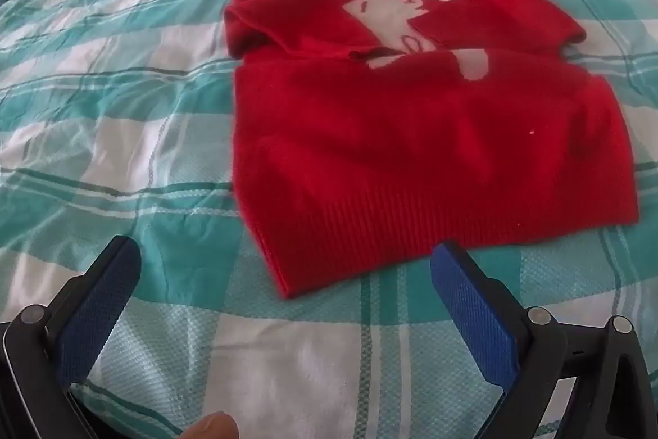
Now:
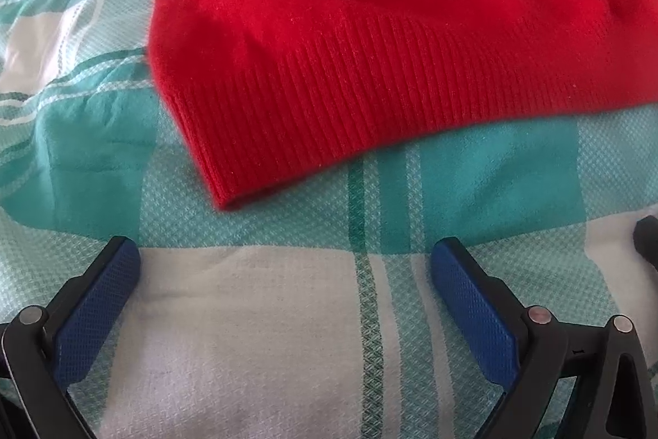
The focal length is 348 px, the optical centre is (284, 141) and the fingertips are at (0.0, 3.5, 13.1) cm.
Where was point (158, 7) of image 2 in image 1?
[237, 151]
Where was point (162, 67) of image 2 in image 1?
[245, 204]
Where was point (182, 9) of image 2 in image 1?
[256, 158]
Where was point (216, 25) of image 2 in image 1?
[282, 177]
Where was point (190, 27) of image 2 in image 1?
[263, 175]
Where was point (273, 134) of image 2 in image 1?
[319, 256]
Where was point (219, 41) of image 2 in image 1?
[285, 192]
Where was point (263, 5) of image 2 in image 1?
[314, 168]
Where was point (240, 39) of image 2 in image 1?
[298, 192]
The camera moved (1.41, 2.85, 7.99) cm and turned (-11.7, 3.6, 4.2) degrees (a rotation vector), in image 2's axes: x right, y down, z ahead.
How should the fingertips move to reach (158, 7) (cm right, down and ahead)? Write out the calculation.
Match in image 1: (237, 151)
Lens distortion: too large to triangulate
Estimated depth ≈ 16.8 cm
Right of the camera ≈ -6.7 cm
Down from the camera ≈ -7.2 cm
From the fingertips = (right, down, depth) − fingertips = (-6.7, -7.2, 16.8) − (0.0, 3.5, 13.1) = (-6.7, -10.7, 3.7) cm
Between the fingers? no
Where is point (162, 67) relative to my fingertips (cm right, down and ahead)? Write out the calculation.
Match in image 1: (245, 204)
Lens distortion: too large to triangulate
Estimated depth ≈ 13.8 cm
Right of the camera ≈ -5.1 cm
Down from the camera ≈ -3.1 cm
From the fingertips = (right, down, depth) − fingertips = (-5.1, -3.1, 13.8) − (0.0, 3.5, 13.1) = (-5.1, -6.6, 0.7) cm
Between the fingers? no
